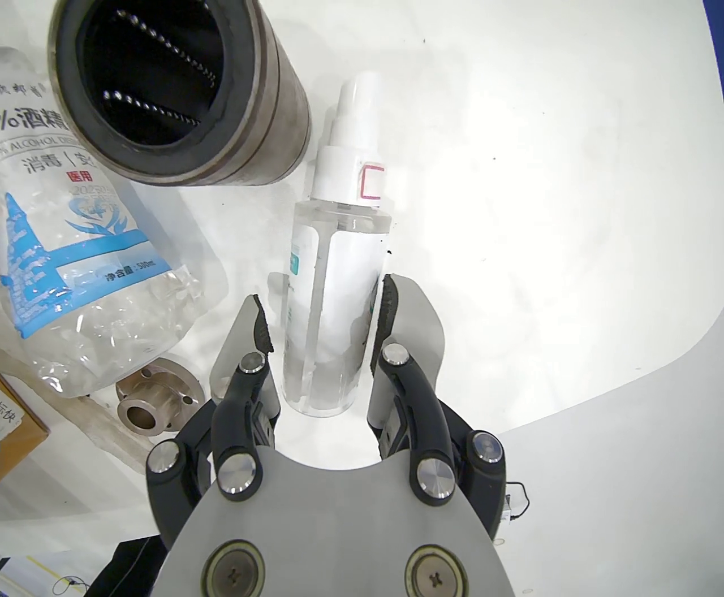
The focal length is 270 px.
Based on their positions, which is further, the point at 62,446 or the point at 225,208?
the point at 62,446

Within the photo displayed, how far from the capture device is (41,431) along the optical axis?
0.20 m

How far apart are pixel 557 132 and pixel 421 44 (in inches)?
2.74

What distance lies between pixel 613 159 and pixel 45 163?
22.6cm

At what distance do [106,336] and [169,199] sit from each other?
0.07 metres

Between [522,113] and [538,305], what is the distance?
9.3 centimetres

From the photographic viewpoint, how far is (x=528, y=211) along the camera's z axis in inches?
4.81

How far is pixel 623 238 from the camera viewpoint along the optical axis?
0.404 ft

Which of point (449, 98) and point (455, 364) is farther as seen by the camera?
point (455, 364)

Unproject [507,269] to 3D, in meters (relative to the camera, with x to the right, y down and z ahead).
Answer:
(0.085, -0.012, 0.133)

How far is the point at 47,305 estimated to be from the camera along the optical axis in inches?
3.52

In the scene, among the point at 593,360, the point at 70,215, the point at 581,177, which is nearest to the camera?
the point at 70,215

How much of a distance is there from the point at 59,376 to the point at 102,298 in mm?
38

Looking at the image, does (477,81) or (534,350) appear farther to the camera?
(534,350)

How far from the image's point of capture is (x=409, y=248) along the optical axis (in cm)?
13.3

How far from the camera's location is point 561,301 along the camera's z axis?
13.7 centimetres

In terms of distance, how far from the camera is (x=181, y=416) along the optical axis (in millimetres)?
175

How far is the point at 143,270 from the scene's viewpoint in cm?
10.6

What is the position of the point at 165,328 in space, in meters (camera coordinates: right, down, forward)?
(-0.078, 0.015, 0.123)

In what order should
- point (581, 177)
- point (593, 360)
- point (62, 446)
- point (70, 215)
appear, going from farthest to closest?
point (62, 446) → point (593, 360) → point (581, 177) → point (70, 215)

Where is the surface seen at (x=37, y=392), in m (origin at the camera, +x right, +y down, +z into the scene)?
(-0.216, 0.070, 0.188)

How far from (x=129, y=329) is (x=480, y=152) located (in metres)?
0.16

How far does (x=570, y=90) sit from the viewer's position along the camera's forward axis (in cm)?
10.3
